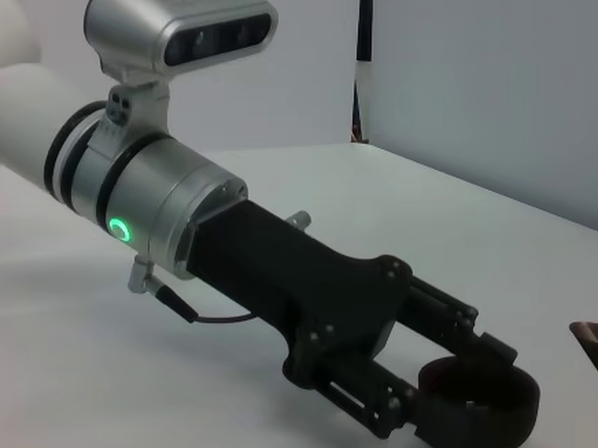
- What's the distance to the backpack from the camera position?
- I can't tell, because I don't see any backpack.
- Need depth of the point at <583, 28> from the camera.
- 69.6 centimetres.
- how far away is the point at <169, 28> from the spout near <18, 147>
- I can't spot any spout.
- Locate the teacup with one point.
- <476, 403>
